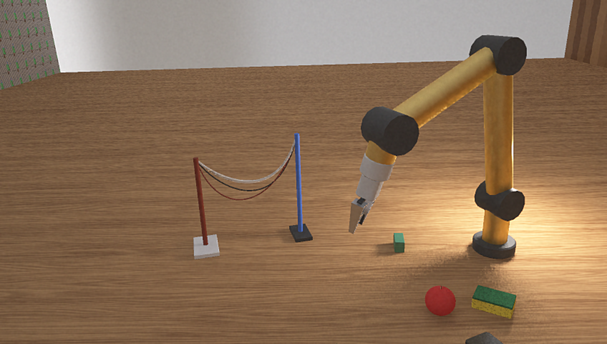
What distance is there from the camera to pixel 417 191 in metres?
1.841

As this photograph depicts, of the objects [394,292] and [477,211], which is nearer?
[394,292]

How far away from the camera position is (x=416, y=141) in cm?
104.7

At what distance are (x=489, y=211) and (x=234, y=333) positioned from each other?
2.569 ft

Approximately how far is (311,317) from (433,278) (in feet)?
1.209

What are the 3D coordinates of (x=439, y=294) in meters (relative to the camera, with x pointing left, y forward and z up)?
(-0.320, 1.103, -0.288)

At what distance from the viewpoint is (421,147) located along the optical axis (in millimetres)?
2361

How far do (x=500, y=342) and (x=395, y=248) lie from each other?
17.15 inches

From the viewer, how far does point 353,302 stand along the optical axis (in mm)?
1190

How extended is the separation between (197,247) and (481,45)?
98.6 cm

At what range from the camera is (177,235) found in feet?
5.121

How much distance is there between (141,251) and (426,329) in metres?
0.884

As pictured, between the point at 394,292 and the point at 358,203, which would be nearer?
the point at 358,203

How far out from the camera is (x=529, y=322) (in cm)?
109.4

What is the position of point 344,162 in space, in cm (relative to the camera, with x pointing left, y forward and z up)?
(-19.2, 219.5, 4.5)

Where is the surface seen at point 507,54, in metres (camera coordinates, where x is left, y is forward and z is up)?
(-0.495, 1.140, 0.284)

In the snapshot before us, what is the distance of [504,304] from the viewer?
110.8 centimetres

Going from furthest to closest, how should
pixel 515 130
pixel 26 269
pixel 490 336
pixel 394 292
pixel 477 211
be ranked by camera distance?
pixel 515 130 → pixel 477 211 → pixel 26 269 → pixel 394 292 → pixel 490 336

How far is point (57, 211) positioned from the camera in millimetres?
1772

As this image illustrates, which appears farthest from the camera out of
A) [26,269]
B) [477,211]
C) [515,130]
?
[515,130]

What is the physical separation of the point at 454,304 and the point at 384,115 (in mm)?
475

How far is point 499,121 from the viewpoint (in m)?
1.225

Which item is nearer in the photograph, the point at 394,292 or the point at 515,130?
the point at 394,292
